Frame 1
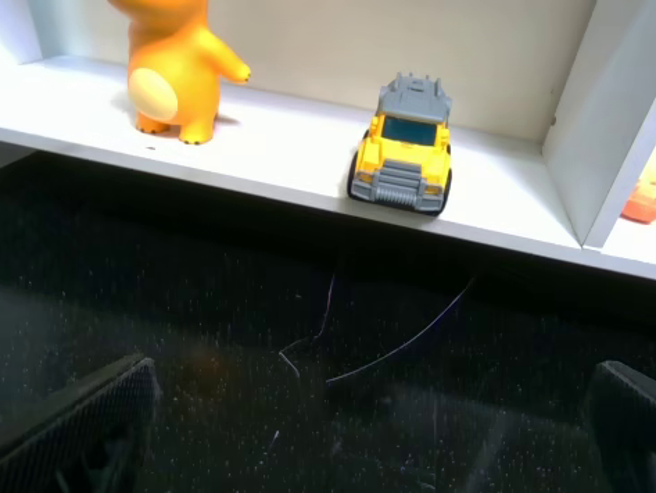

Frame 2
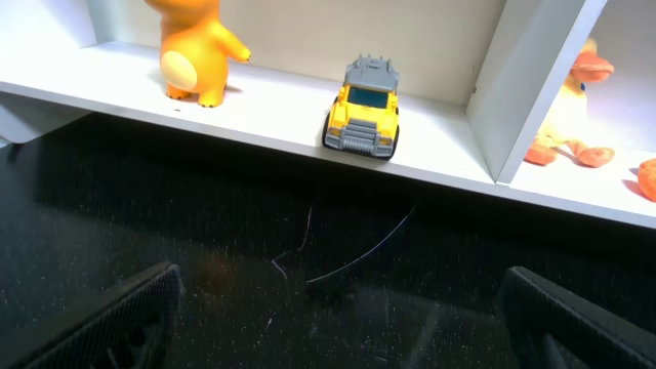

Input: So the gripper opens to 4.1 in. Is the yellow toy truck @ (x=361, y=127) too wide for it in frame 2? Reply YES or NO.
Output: NO
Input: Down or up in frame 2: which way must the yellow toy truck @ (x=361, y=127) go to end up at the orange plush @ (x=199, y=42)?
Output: up
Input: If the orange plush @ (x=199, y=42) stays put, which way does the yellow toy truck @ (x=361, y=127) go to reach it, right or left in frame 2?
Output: left
